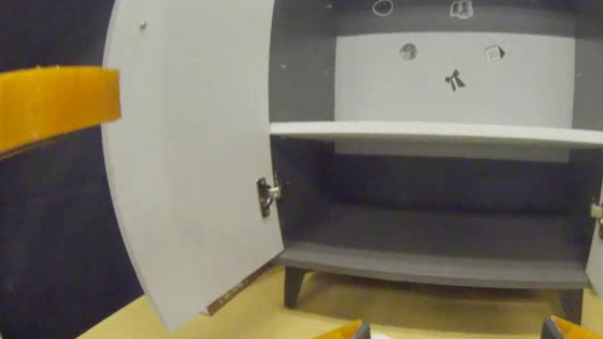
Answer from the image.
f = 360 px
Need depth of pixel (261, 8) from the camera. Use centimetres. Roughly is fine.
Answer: Approximately 46 centimetres
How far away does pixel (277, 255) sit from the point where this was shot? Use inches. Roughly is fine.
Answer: Approximately 21 inches
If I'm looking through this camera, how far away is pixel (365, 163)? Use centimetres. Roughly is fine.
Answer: Approximately 72 centimetres
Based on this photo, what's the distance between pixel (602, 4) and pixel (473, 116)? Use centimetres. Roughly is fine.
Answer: Approximately 35 centimetres
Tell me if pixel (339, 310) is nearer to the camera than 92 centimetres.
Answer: Yes
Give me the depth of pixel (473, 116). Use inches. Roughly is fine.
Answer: Approximately 24 inches
